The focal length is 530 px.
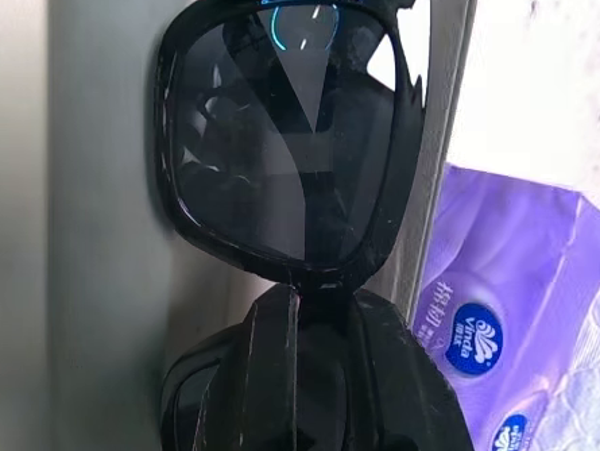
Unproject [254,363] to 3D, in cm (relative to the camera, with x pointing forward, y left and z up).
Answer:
(9.4, 0.8, -2.5)

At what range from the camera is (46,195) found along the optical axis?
0.12 m

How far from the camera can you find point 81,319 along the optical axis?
0.12 m

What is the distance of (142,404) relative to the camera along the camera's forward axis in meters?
0.12

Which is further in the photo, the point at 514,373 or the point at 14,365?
the point at 514,373

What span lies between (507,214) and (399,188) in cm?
9.8

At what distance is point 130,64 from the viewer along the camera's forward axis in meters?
0.11

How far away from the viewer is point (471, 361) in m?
0.19

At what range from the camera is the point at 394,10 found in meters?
0.11

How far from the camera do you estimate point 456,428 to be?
0.08 metres

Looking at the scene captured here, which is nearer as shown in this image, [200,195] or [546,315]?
[200,195]

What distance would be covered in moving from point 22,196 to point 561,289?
17.4 cm

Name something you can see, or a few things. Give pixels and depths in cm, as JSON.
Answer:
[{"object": "black sunglasses", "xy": [293, 139], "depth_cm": 11.0}]

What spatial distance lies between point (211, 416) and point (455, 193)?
15.3 cm

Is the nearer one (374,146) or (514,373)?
(374,146)

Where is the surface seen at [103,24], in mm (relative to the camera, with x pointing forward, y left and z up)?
(104, 38, 39)

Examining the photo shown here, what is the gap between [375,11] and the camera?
0.11m

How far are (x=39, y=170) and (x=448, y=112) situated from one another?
3.89 inches
